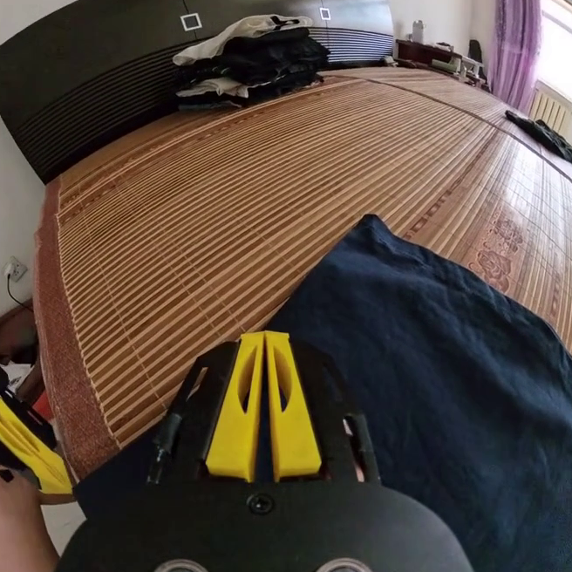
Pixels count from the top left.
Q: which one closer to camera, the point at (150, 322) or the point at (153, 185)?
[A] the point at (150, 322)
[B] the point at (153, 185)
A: A
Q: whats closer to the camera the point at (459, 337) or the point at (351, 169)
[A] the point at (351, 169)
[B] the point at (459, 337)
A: B
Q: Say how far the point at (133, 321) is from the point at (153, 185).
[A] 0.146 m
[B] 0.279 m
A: B
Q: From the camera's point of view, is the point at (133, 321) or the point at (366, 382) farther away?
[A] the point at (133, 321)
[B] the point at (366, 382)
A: A
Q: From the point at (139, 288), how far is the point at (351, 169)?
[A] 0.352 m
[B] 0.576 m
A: A
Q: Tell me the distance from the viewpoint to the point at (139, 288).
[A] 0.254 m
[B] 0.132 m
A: A
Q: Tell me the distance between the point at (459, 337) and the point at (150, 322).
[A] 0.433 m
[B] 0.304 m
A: B
